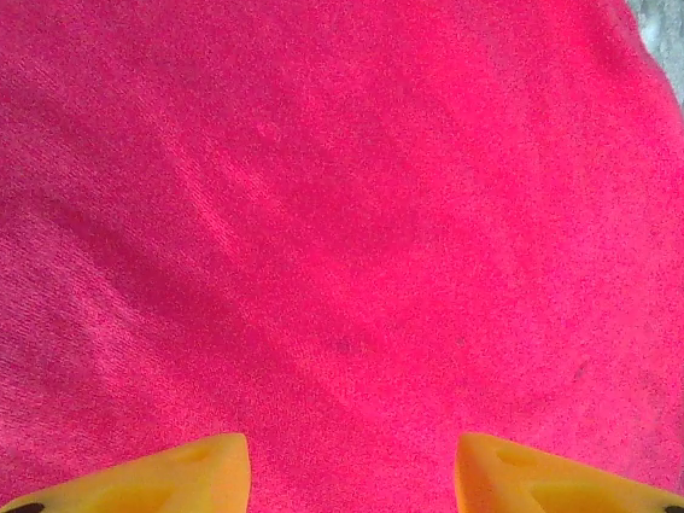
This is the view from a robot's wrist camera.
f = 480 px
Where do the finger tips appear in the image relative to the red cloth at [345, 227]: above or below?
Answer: Below.
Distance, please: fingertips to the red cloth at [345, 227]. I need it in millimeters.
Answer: 68 mm.
